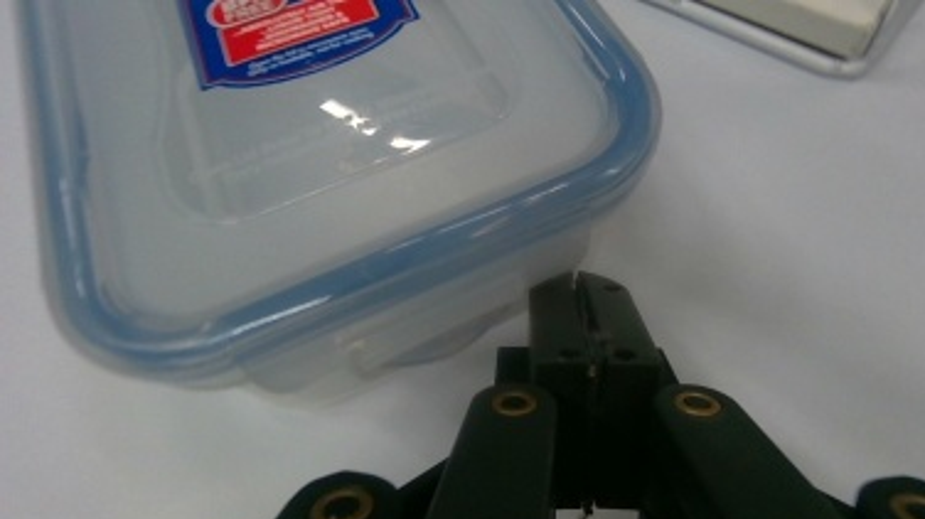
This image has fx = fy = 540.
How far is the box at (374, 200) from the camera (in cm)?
13.2
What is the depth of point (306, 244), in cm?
11.8
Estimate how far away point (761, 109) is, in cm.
14.6
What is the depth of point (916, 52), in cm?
15.2
